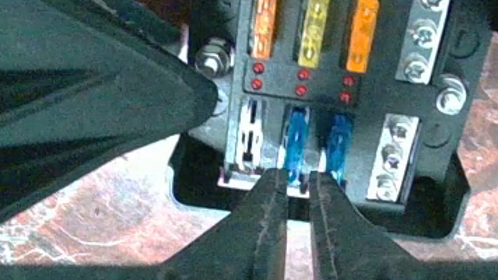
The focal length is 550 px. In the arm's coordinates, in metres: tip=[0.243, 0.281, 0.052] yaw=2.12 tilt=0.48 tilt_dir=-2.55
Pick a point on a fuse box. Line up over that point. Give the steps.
Fuse box: pixel (347, 72)
Spot straight below the gripper: (283, 159)
Offset right in the image ≈ 0.018 m
Offset up in the image ≈ 0.026 m
Image right, in the arm's axes = (cos(yaw), sin(yaw)) = (cos(2.12), sin(2.12)) = (-0.522, 0.853)
Image up, in the arm's axes = (-sin(yaw), cos(yaw)) = (-0.853, -0.522)
Move = offset right · image right + offset up · image up = 0.018 · (-0.522, 0.853) + 0.026 · (-0.853, -0.522) = (-0.032, 0.002) m
Target = tip + move = (0.243, 0.281) + (-0.032, 0.002) = (0.211, 0.283) m
Distance to move = √((-0.032)² + 0.002²) = 0.032 m
Already lined up (within 0.02 m)? 0.032 ≥ 0.02, so no
